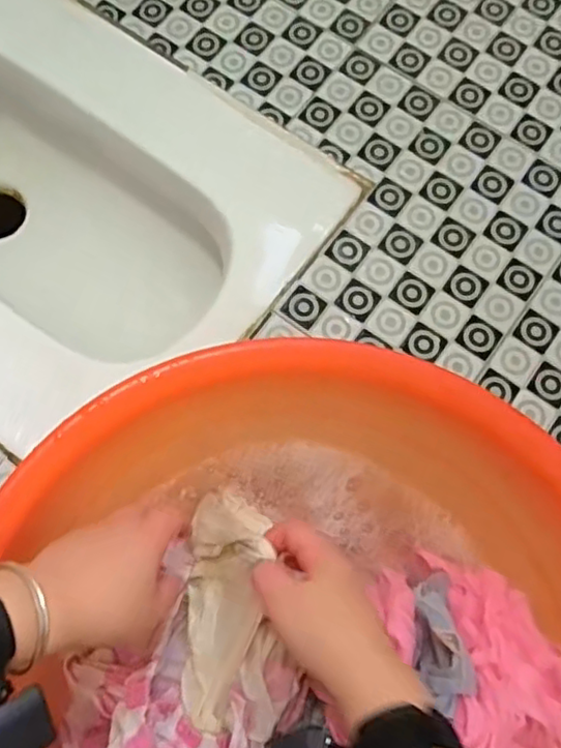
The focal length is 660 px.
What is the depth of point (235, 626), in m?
0.47
